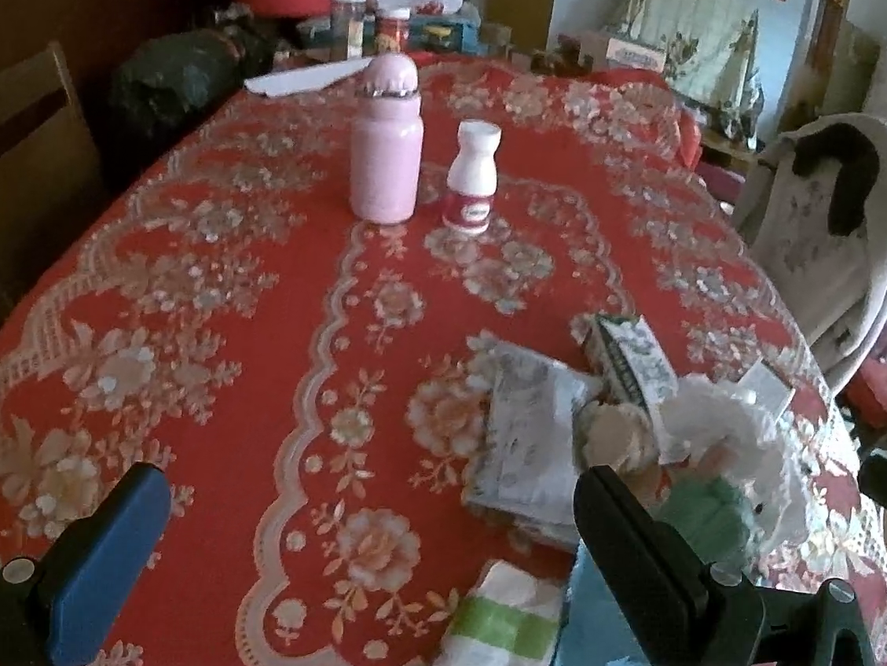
Planning a pinch grasp: is the white bottle at (472, 178) narrower than the 0.093m finger gap?
Answer: yes
For this image, determine the depth of the white bottle at (472, 178). In meters, please.
Answer: The camera is 0.432m from the white bottle at (472, 178).
